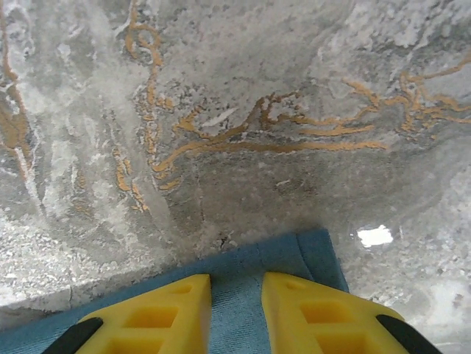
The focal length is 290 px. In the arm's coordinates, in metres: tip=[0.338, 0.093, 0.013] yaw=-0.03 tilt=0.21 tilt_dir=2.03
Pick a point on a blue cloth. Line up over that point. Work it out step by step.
Blue cloth: at (305, 254)
Spot straight below the gripper: (239, 286)
Error right in the image ≈ 0.020 m
Error up in the image ≈ 0.014 m
Image right, in the arm's axes = (cos(yaw), sin(yaw)) = (cos(-0.03), sin(-0.03)) = (1.000, -0.030)
Image up, in the arm's axes = (-sin(yaw), cos(yaw)) = (0.030, 1.000)
Move = error right × image right + error up × image up = 0.020 × (1.000, -0.030) + 0.014 × (0.030, 1.000) = (0.020, 0.013) m
Goal = tip + move = (0.338, 0.093) + (0.020, 0.013) = (0.358, 0.106) m
Length of the move = √(0.020² + 0.013²) = 0.024 m
Lined up already (within 0.02 m)? 0.024 ≥ 0.02, so no
